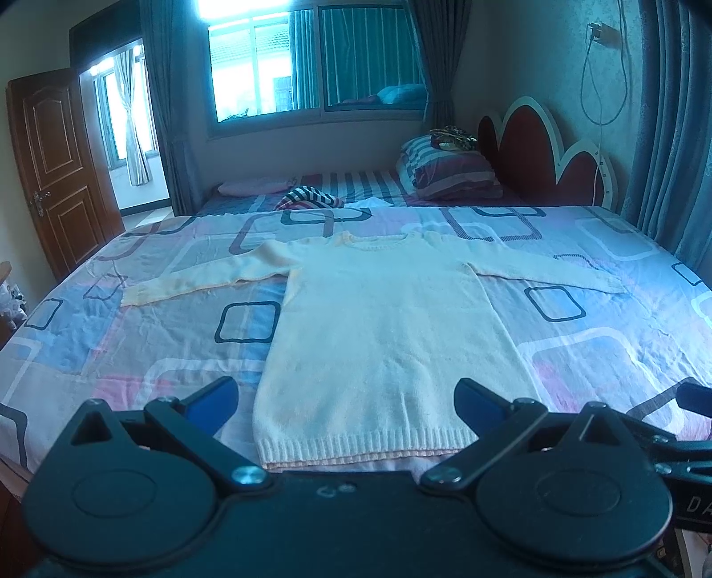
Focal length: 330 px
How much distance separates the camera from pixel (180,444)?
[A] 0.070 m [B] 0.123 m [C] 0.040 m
A
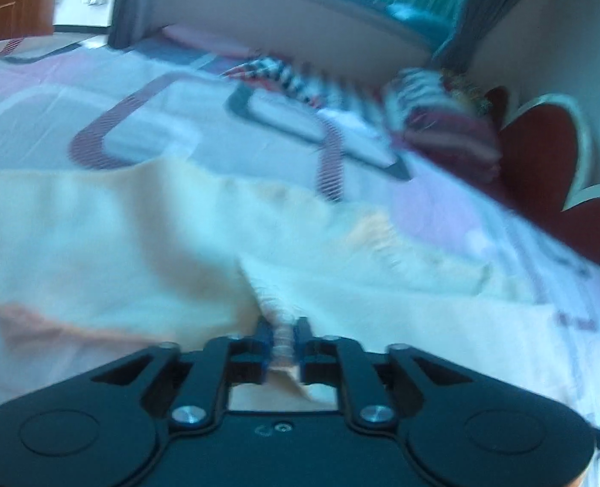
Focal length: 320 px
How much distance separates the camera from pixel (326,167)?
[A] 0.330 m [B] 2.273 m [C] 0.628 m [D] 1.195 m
A
